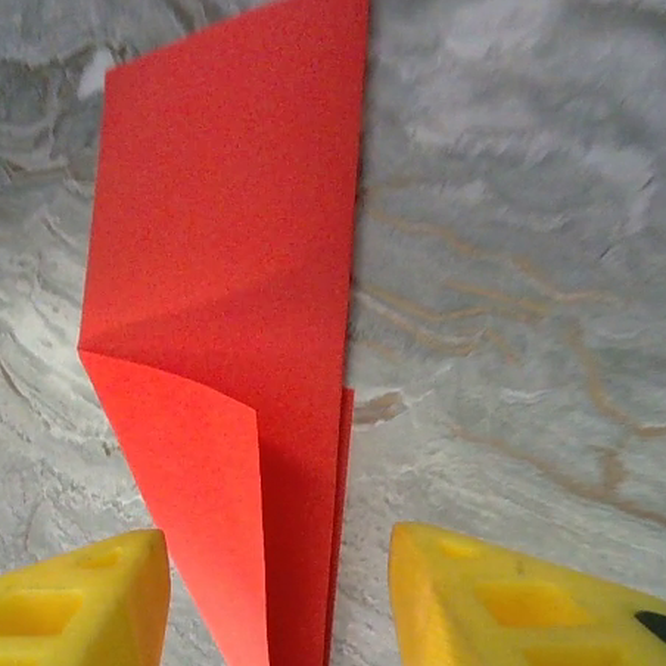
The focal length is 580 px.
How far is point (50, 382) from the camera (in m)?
0.197
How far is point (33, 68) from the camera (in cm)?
22.1
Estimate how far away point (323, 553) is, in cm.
13.6
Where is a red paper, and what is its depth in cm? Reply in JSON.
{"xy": [214, 344], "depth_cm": 15.8}
